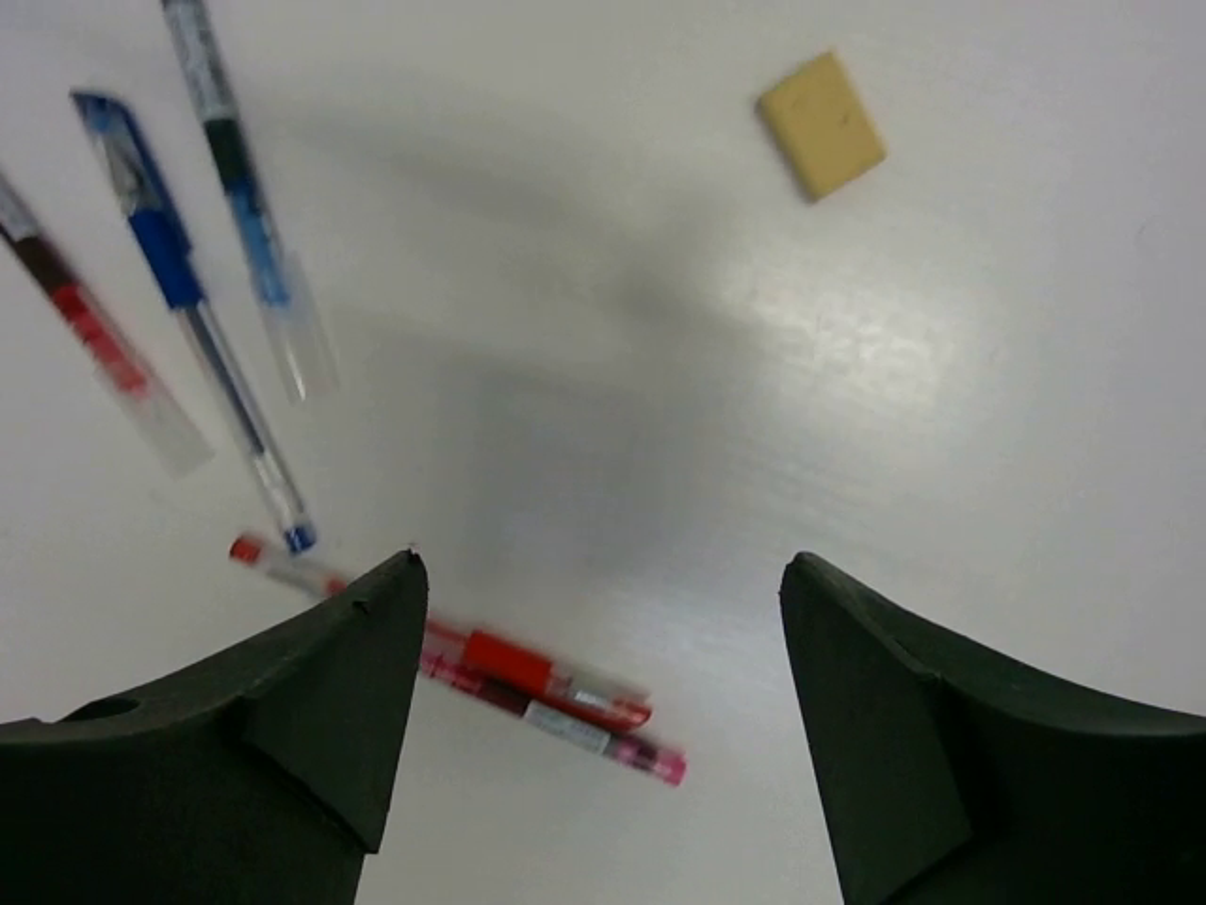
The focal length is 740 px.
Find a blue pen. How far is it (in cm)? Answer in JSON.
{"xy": [144, 198], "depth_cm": 21.5}
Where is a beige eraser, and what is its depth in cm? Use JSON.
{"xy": [818, 121], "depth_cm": 19.9}
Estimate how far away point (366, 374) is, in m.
0.231
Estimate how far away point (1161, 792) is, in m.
0.049
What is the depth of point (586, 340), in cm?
22.4
